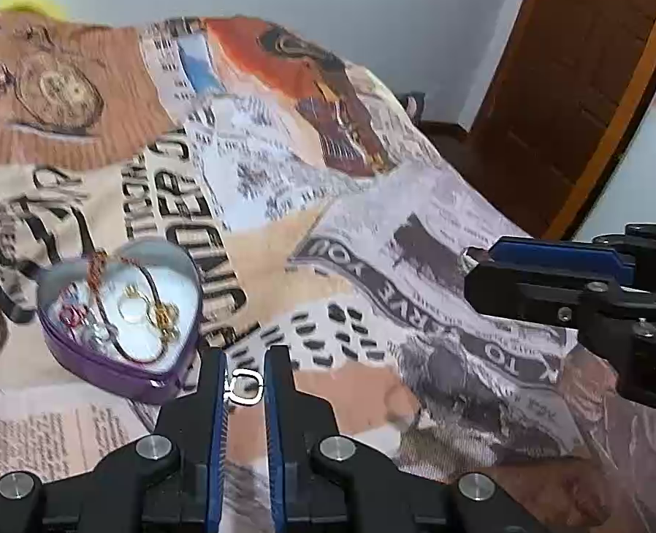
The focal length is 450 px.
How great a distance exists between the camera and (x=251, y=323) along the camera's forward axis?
0.263 metres

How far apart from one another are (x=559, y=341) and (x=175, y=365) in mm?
278

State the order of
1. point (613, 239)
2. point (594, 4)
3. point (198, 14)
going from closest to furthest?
point (613, 239) → point (198, 14) → point (594, 4)

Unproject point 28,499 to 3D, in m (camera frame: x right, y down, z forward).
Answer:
(-0.049, 0.041, 0.056)

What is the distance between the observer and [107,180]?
0.318 meters

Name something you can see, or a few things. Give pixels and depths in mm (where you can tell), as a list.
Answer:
- small silver ring (247, 387)
- bedspread (357, 231): 326 mm
- purple heart-shaped tin (120, 318): 232 mm

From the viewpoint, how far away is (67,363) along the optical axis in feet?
0.701

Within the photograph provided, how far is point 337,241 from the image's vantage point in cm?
30.7

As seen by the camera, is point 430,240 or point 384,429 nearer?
point 384,429

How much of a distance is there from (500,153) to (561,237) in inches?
37.16

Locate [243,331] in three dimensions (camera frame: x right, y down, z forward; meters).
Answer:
(-0.049, 0.039, 0.260)

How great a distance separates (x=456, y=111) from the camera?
2.221 metres

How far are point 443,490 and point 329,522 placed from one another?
2.2 centimetres

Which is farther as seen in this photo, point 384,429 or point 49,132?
point 49,132

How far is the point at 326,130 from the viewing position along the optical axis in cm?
58.4

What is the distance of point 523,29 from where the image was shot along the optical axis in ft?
5.854

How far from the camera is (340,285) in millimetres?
274

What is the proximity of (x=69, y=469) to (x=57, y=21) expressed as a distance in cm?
67.6
